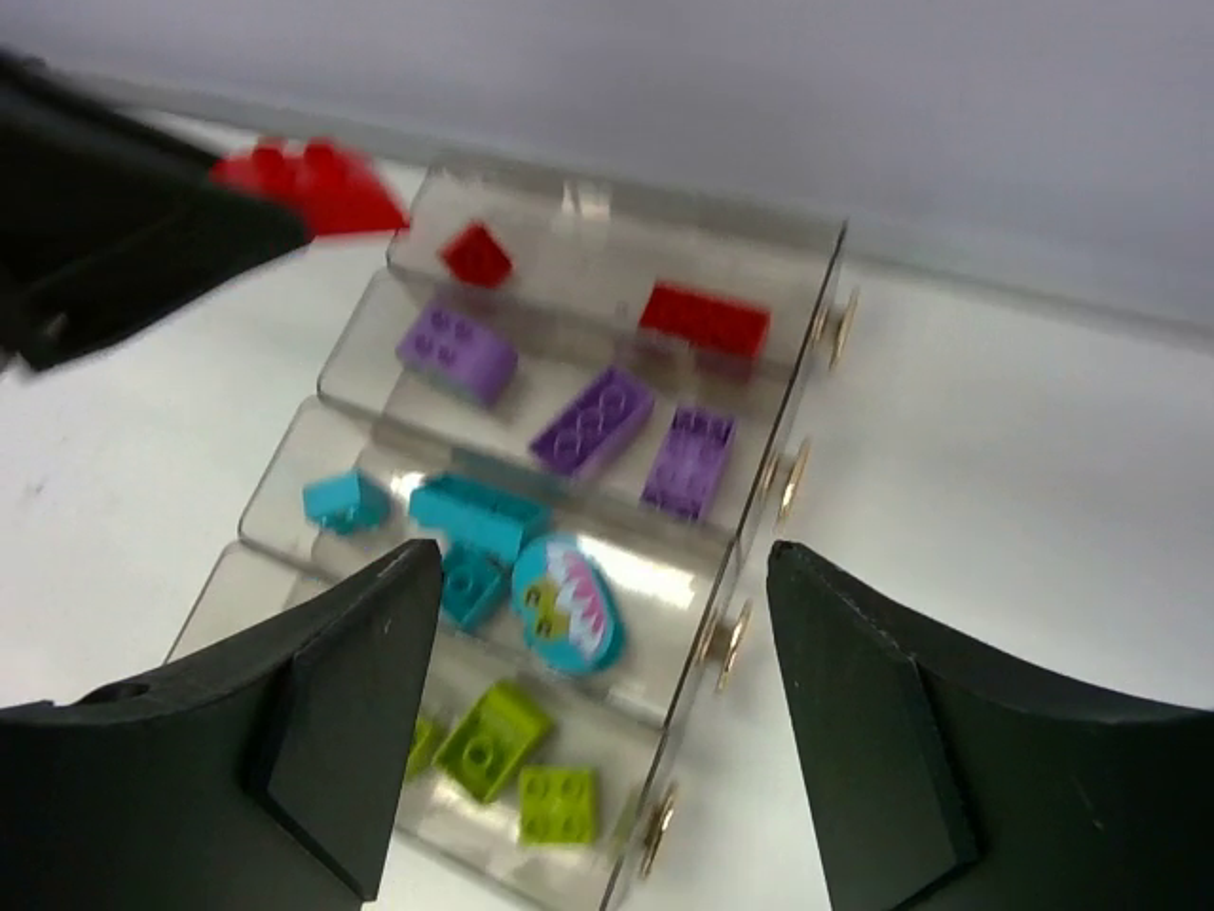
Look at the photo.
Let's figure out how wide the lime green brick at (x=558, y=801) is. Answer in millimetres. Leave out the unit.
33
What is the depth value of the purple brick at (x=609, y=412) (millimetres)? Leave out the unit.
380
How far into the scene is the lime green brick at (x=558, y=801), counting from the camera (millimetres)? Leave out the unit.
321
